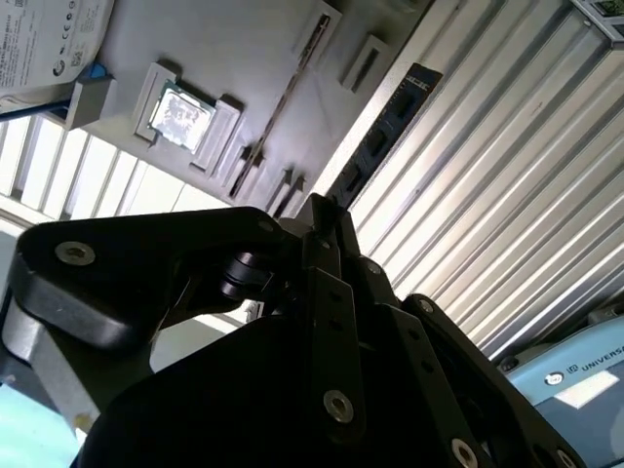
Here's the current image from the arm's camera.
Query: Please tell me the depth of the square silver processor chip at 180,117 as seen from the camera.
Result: about 0.262 m
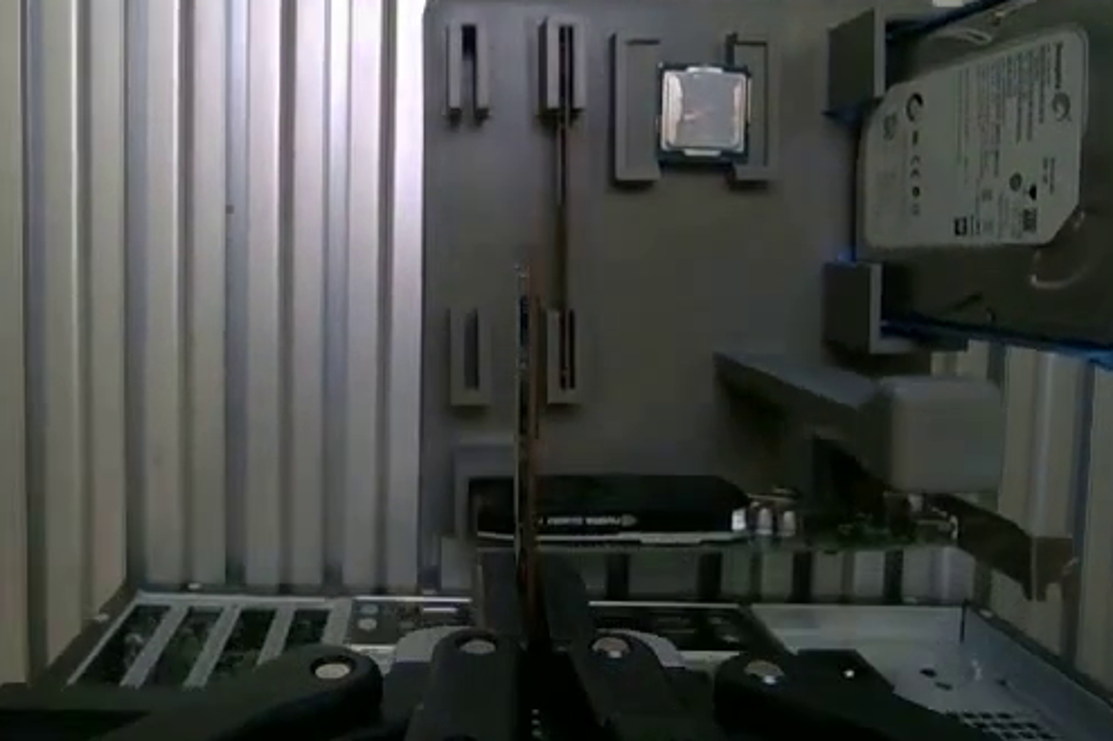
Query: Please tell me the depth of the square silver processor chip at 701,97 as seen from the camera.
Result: about 0.336 m
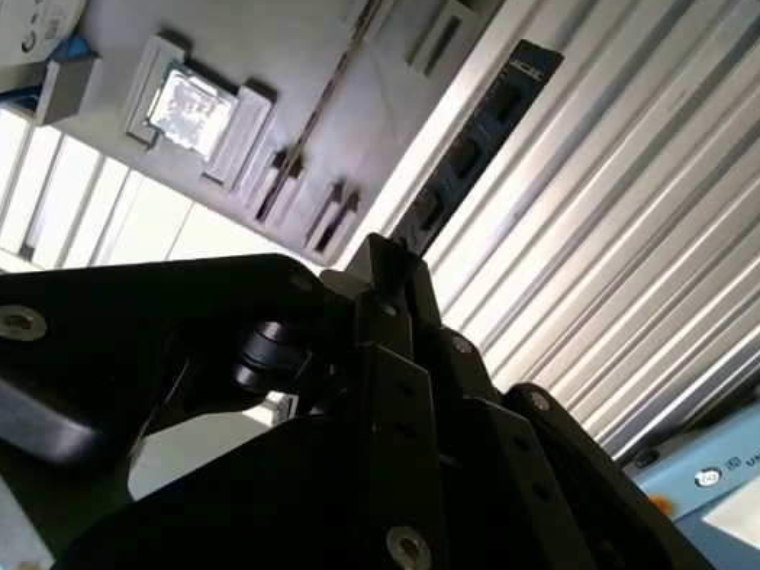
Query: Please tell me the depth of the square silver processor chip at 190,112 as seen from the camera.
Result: about 0.285 m
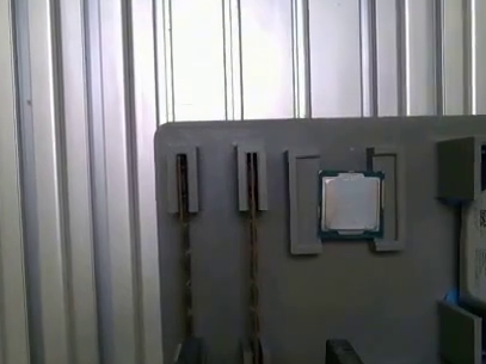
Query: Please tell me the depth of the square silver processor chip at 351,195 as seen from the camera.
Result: about 0.253 m
